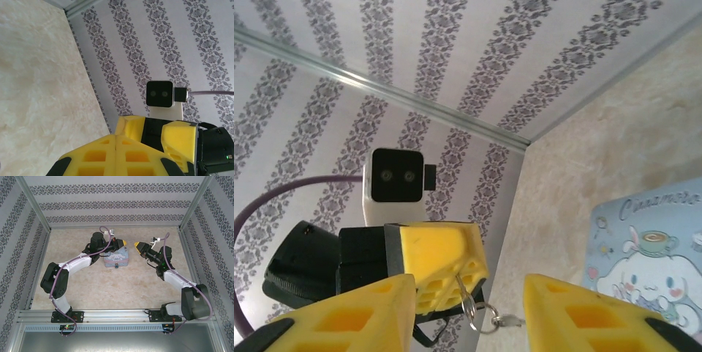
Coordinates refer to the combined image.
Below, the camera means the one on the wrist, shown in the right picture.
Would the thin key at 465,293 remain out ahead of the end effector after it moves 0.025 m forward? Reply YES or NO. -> YES.
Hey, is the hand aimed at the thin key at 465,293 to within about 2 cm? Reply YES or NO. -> NO.
